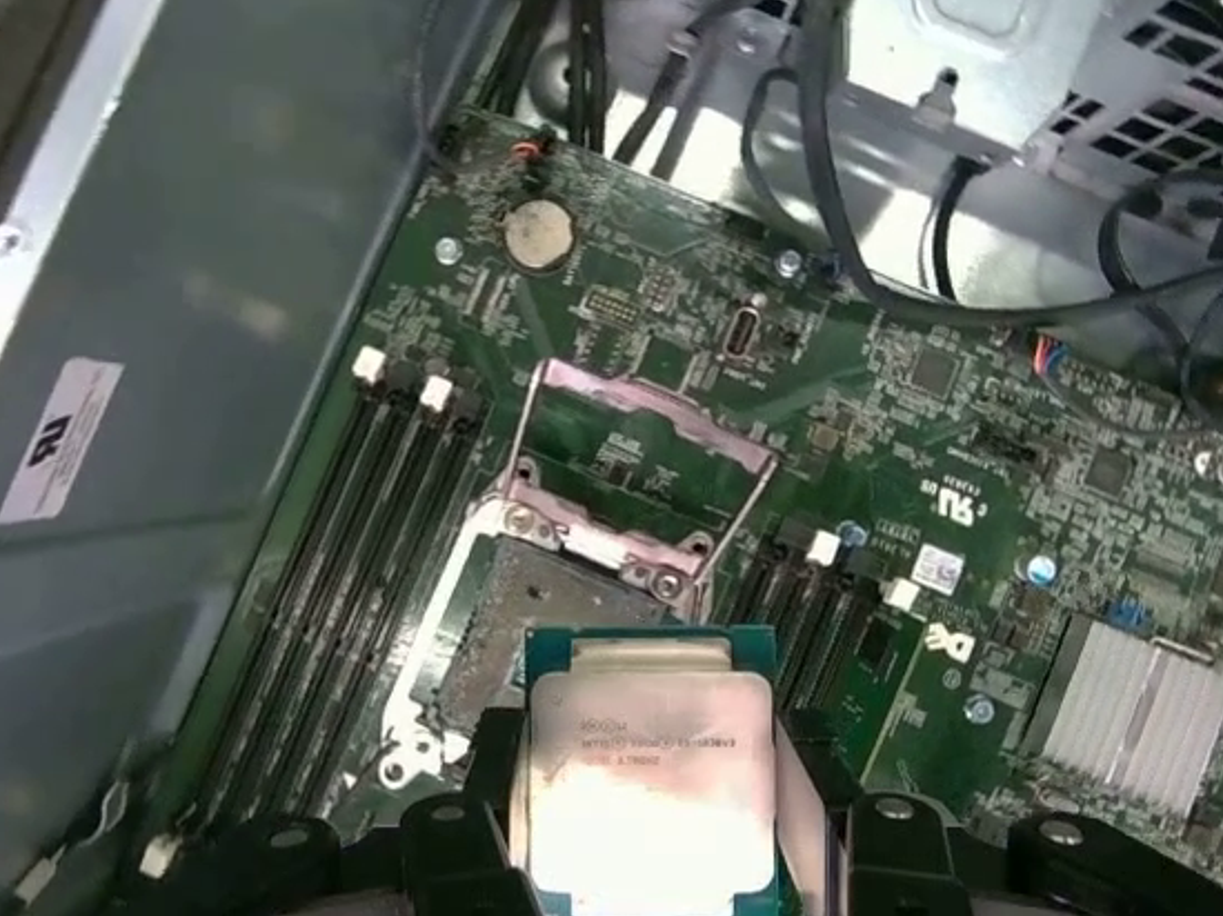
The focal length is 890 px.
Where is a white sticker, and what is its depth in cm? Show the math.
Position in the image: (47, 470)
Opposite edges: (26, 520), (95, 361)
Span in the image = √((95 − 26)² + (520 − 361)²) = 173 px
Actual span ≈ 3.0 cm
Depth = focal length × actual span / span in the image = 890 × 3.0 / 173 = 15.4 cm
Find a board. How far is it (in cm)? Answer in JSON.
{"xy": [917, 441], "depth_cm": 25.8}
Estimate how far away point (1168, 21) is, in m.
0.204
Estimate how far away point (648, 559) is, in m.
0.252
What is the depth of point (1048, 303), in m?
0.272
